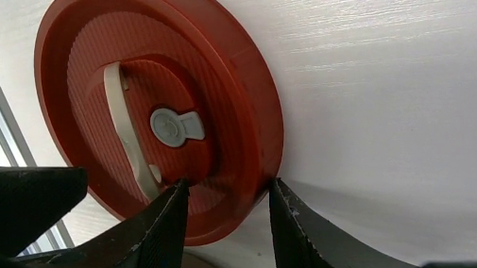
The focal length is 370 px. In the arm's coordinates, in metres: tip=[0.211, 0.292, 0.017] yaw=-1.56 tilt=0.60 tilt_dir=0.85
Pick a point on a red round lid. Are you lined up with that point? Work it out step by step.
Red round lid: pixel (156, 87)
Where the gripper would land if it went straight down: (227, 185)
Offset right in the image: about -0.026 m
Offset up in the image: about 0.040 m
Image right, in the arm's axes = (cos(yaw), sin(yaw)) = (cos(-1.56), sin(-1.56)) = (0.011, -1.000)
Image up, in the arm's axes = (-sin(yaw), cos(yaw)) = (1.000, 0.011)
Move = offset right * image right + offset up * image up = -0.026 * (0.011, -1.000) + 0.040 * (1.000, 0.011) = (0.040, 0.026) m
Goal = tip + move = (0.211, 0.292) + (0.040, 0.026) = (0.251, 0.318) m
Length of the move = sqrt(0.040^2 + 0.026^2) = 0.048 m
Lined up (within 0.02 m)? 0.048 >= 0.02, so no
